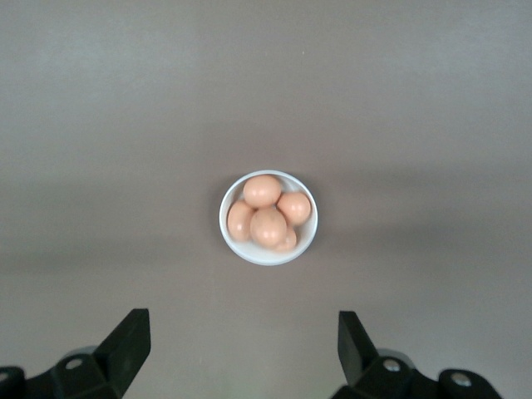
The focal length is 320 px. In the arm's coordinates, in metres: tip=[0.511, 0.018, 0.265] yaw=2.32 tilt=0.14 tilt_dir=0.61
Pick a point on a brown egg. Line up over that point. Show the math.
Brown egg: at (261, 189)
Where the gripper would land: (260, 203)
Gap right in the image ≈ 0.001 m
Gap up in the image ≈ 0.018 m
Image right, in the arm's axes = (cos(yaw), sin(yaw)) = (cos(2.32), sin(2.32)) = (-0.681, 0.732)
Image up, in the arm's axes = (-sin(yaw), cos(yaw)) = (-0.732, -0.681)
Move = gap right × image right + gap up × image up = 0.001 × (-0.681, 0.732) + 0.018 × (-0.732, -0.681) = (-0.014, -0.012) m
Target = tip + move = (0.511, 0.018) + (-0.014, -0.012) = (0.497, 0.006) m
Distance to move = √((-0.014)² + (-0.012)²) = 0.018 m
Lined up already (within 0.02 m)? 0.018 < 0.02, so yes
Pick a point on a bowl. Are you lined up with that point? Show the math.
Bowl: at (250, 251)
Where the gripper would land: (260, 203)
Gap right in the image ≈ -0.015 m
Gap up in the image ≈ -0.067 m
Image right, in the arm's axes = (cos(yaw), sin(yaw)) = (cos(2.32), sin(2.32)) = (-0.681, 0.732)
Image up, in the arm's axes = (-sin(yaw), cos(yaw)) = (-0.732, -0.681)
Move = gap right × image right + gap up × image up = -0.015 × (-0.681, 0.732) + (-0.067) × (-0.732, -0.681) = (0.059, 0.035) m
Target = tip + move = (0.511, 0.018) + (0.059, 0.035) = (0.570, 0.053) m
Distance to move = √(0.059² + 0.035²) = 0.069 m
Lined up (within 0.02 m)? 0.069 ≥ 0.02, so no
